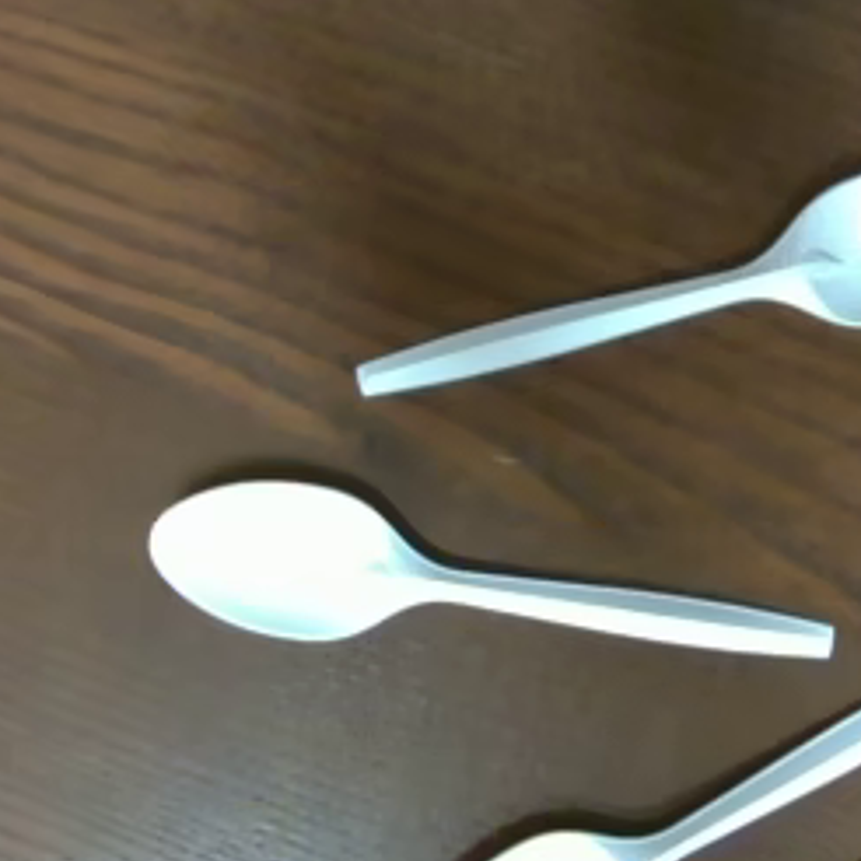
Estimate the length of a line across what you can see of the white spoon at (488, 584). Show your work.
Real size ≈ 17.0 cm
Edges: (150, 542), (831, 628)
Size in the image = √((831 - 150)² + (628 - 542)²) = 686 px
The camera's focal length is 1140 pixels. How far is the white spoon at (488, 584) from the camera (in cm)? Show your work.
Depth = focal length × real size / size in the image = 1140 × 17.0 / 686 = 28.3 cm
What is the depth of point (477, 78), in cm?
28.7
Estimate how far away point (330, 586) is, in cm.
28.0
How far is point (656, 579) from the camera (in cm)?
28.5
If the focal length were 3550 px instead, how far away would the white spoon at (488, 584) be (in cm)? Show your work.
Depth = focal length × real size / size in the image = 3550 × 17.0 / 686 = 88.0 cm
